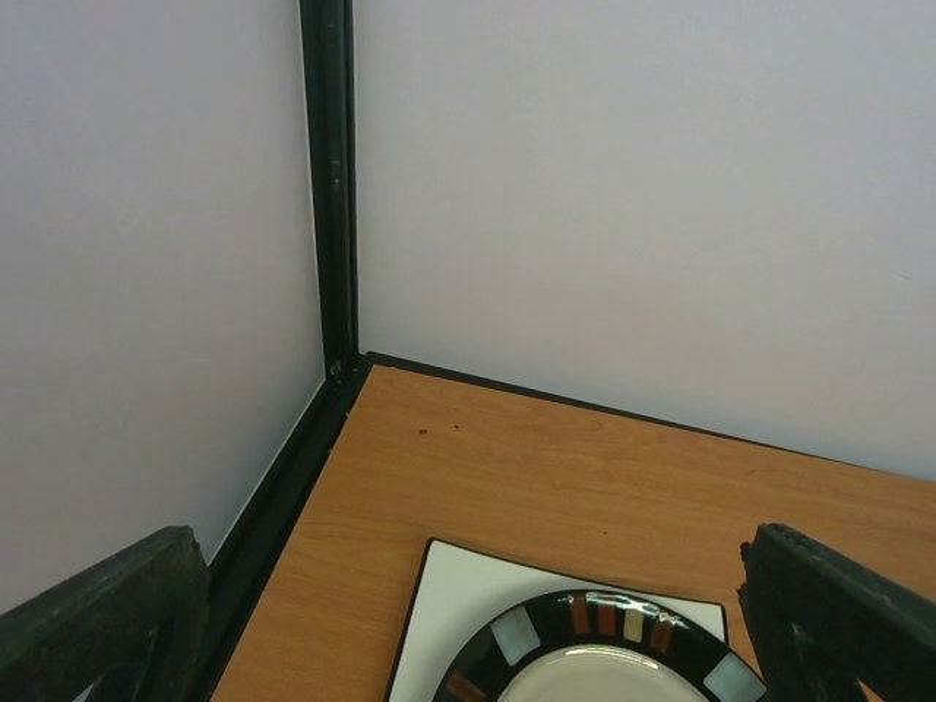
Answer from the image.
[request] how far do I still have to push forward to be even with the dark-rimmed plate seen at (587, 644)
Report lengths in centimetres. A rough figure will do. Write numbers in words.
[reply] eighteen centimetres
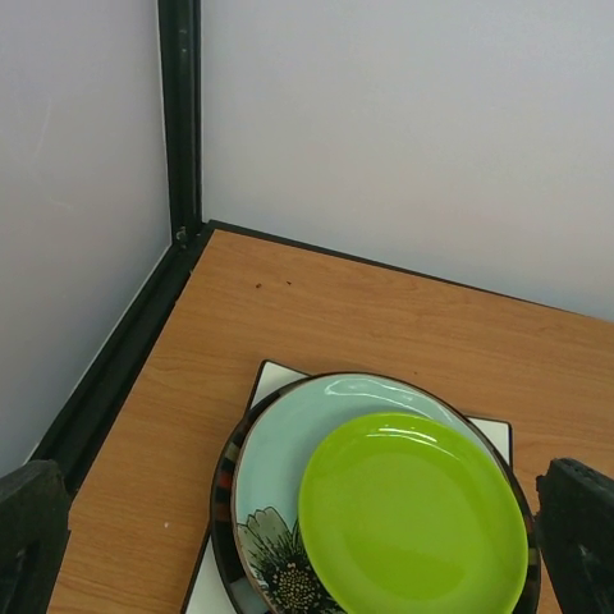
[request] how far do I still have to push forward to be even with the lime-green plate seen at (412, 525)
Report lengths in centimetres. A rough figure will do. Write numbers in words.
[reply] eighteen centimetres
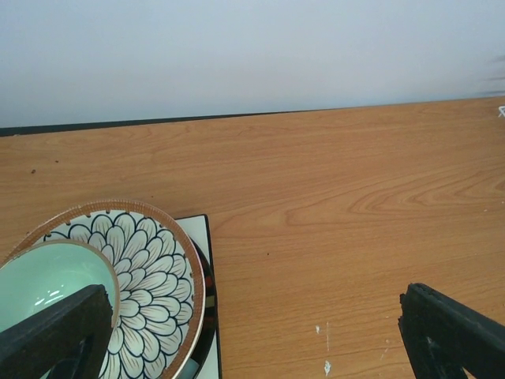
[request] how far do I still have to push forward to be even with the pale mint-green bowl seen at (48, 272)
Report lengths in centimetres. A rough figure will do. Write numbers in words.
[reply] fourteen centimetres
